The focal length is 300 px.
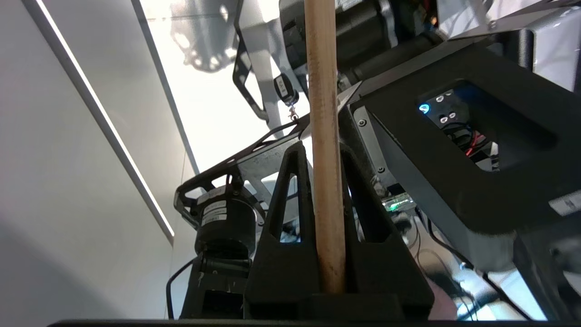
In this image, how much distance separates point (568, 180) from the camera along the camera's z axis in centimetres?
20.1

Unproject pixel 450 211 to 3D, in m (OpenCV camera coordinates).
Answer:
(0.127, 0.035, 0.231)

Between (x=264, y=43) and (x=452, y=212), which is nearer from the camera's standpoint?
(x=452, y=212)

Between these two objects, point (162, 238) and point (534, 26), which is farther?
point (162, 238)

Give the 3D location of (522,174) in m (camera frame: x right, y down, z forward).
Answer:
(0.177, 0.005, 0.220)

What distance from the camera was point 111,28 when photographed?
1.868 ft

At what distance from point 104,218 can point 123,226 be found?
5.5cm

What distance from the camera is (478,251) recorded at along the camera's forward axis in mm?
213

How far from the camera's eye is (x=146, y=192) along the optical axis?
0.594 meters

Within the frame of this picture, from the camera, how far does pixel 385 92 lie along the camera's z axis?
37.7 centimetres

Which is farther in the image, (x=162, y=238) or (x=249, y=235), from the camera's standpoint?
(x=162, y=238)

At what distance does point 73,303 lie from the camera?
337 millimetres

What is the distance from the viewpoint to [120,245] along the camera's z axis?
45.9cm

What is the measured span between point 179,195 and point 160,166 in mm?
288

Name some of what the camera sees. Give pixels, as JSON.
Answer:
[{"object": "light wooden chopsticks", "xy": [323, 90]}]

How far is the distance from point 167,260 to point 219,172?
1.058ft

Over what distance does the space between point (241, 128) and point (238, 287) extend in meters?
0.729

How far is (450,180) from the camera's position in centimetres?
24.5
